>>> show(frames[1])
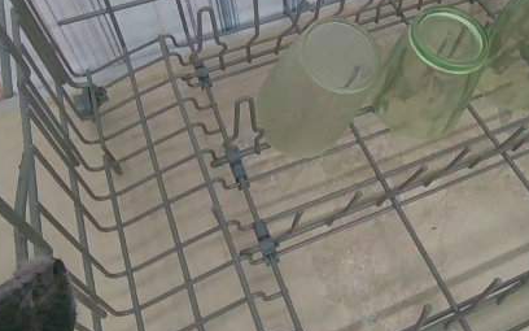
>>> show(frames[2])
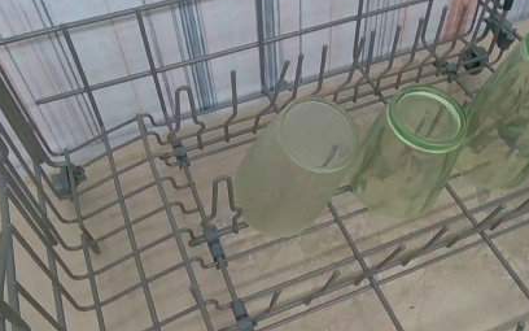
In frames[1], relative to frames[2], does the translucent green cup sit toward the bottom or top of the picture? top
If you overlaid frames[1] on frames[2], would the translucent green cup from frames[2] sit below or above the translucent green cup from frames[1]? below
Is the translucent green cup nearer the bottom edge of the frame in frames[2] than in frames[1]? yes
